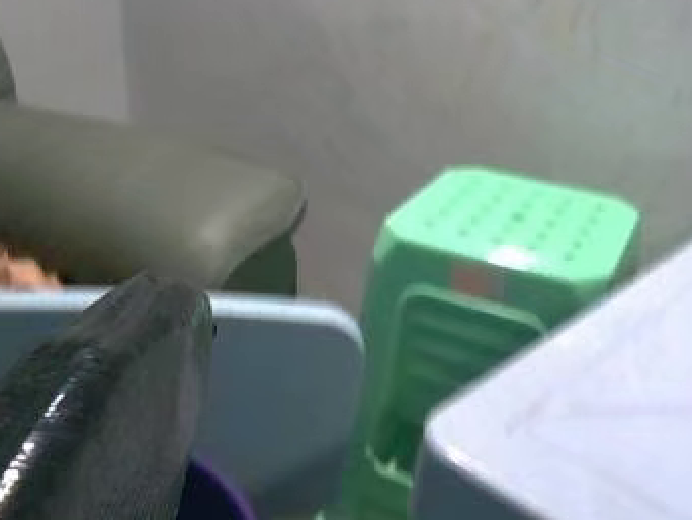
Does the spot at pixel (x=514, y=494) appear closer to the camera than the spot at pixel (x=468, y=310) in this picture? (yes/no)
yes

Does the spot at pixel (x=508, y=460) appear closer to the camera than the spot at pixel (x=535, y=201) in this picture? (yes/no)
yes

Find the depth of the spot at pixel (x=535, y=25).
40.8 in

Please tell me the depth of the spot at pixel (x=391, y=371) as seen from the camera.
35.6 in

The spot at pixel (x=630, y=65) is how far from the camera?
38.2 in

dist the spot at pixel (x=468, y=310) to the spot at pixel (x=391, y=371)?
4.7 in

